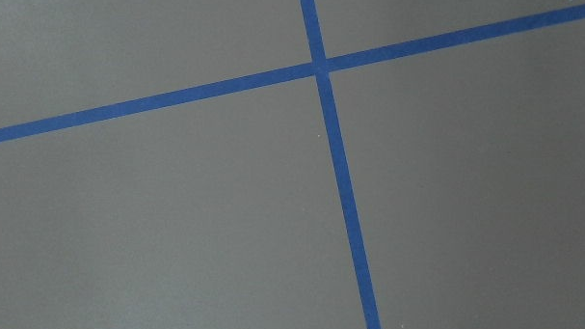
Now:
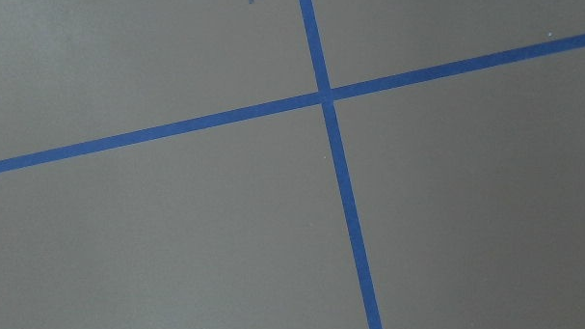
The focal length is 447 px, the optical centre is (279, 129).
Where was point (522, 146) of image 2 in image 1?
[536, 123]
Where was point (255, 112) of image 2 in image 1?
[241, 85]
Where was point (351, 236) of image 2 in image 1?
[347, 223]
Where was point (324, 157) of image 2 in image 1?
[318, 136]
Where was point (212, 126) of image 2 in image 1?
[193, 101]
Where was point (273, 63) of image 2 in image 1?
[261, 29]
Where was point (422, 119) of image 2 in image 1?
[427, 93]
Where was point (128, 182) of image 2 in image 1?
[99, 163]
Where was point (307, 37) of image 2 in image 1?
[300, 0]
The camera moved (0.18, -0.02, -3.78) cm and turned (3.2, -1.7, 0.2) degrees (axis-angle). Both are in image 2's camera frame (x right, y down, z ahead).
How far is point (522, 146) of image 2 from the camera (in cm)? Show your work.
In image 1: (536, 123)
Lens distortion: small
Without the rotation = (536, 123) rotated by (-3.2, 1.7, -0.2) degrees = (554, 147)
Shift in x = 554 - 522 = 32 px
Pixels from centre = 554 - 279 = 275 px
Depth = (focal length * move right - pixels from centre * move ahead) / shift = (447 * 0.18 - 275 * (-3.78)) / 32 = (80.46 - (-1039.5)) / 32 = 1119.96 / 32 = 35.0 cm
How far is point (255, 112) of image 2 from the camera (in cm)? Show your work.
In image 1: (241, 85)
Lens distortion: small
Without the rotation = (241, 85) rotated by (-3.2, 1.7, -0.2) degrees = (254, 110)
Shift in y = 110 - 112 = -2 px, too small to triangulate
Depth ≈ 36.1 cm
